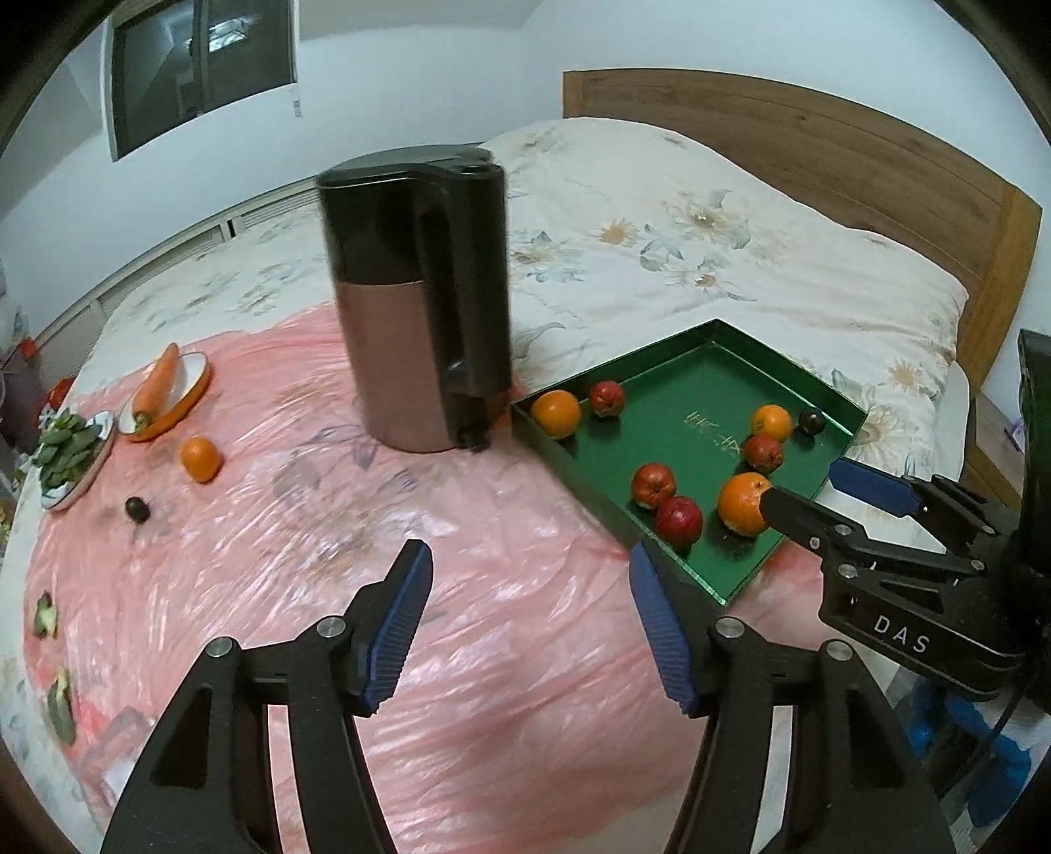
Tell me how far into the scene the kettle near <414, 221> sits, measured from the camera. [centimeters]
Somewhere near 20.8cm.

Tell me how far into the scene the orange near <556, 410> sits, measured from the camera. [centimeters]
Somewhere near 31.0cm.

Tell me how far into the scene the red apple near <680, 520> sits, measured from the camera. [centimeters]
Somewhere near 23.5cm.

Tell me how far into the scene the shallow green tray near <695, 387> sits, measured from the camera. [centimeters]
Somewhere near 38.4cm.

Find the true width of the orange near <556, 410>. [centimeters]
roughly 3.6cm

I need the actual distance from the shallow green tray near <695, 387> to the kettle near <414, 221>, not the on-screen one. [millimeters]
I'd say 306mm.

